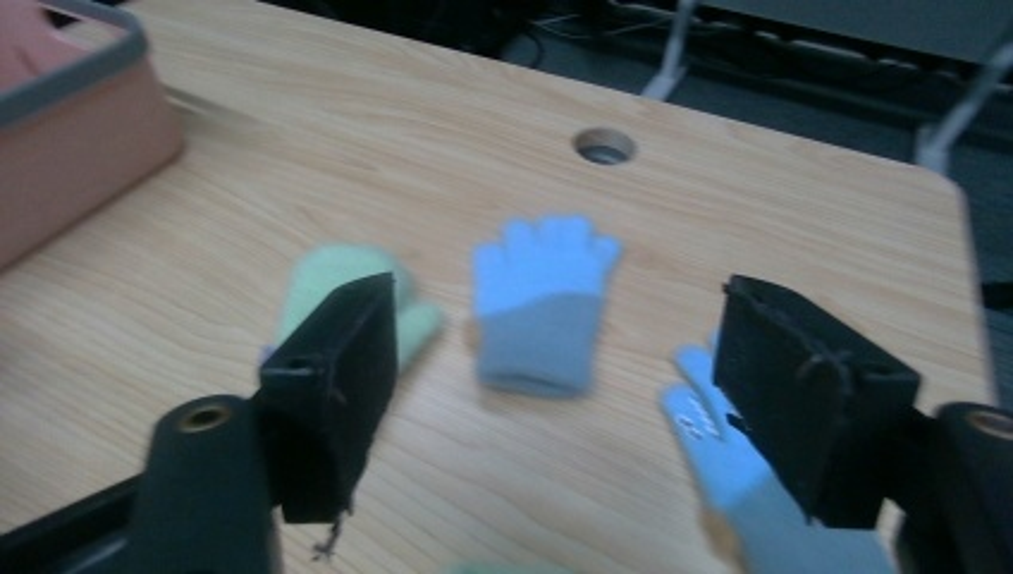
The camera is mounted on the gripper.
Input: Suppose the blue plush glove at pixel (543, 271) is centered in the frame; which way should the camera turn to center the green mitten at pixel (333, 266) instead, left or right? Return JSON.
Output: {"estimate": "left"}
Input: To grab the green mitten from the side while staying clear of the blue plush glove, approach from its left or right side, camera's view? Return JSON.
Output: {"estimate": "left"}
